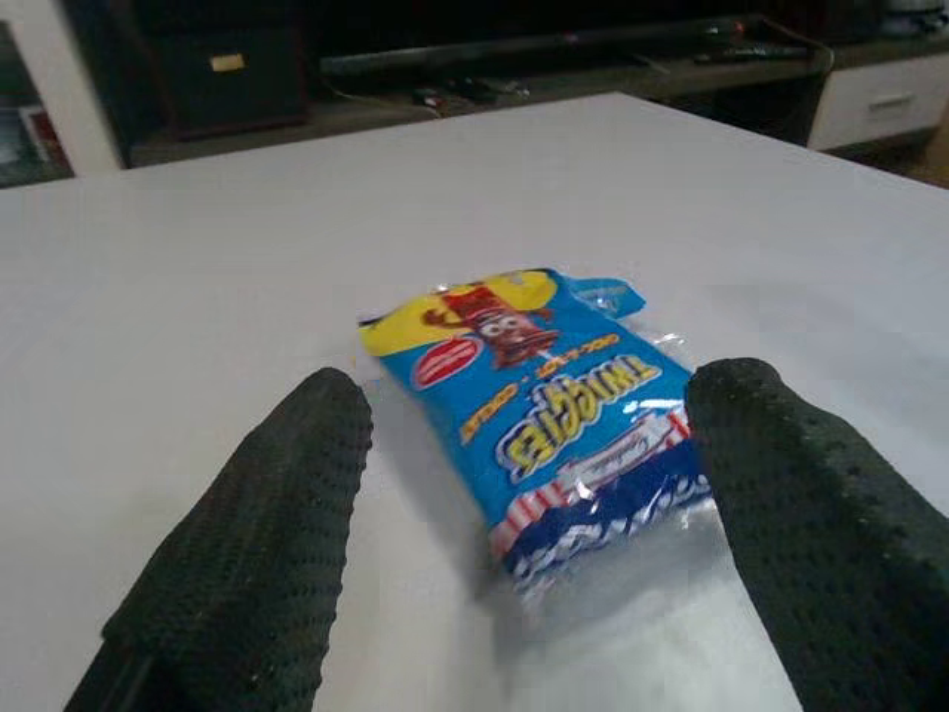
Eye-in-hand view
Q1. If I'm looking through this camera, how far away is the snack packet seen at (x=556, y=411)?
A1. 20.5 cm

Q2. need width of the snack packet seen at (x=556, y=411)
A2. 9.0 cm

